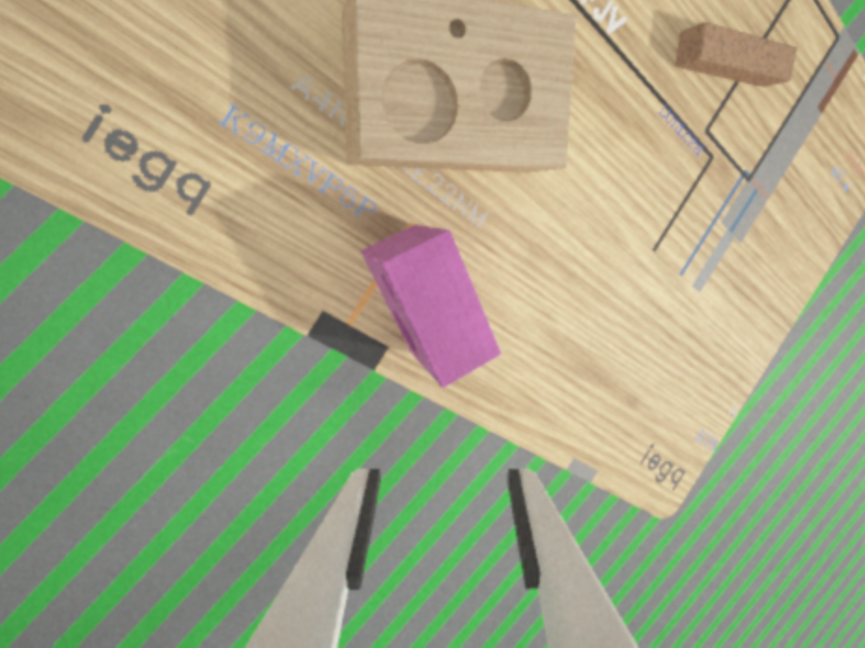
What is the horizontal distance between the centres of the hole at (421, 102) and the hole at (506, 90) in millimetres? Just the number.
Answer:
39
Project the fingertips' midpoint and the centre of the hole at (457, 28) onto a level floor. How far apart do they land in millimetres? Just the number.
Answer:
135
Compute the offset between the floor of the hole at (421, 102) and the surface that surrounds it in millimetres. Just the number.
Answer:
7
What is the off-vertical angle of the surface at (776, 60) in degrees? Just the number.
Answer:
90
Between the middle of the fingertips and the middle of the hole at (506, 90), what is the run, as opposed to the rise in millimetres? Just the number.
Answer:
125
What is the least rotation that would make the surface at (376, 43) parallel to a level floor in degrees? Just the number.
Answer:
0
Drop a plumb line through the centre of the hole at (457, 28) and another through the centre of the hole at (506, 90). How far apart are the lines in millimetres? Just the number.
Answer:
31
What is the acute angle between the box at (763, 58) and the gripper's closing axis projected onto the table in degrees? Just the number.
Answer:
3
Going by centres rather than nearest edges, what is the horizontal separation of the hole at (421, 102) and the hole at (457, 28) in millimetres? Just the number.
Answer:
33
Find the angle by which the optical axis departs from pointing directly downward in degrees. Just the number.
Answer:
23
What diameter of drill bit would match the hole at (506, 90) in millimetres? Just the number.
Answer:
25
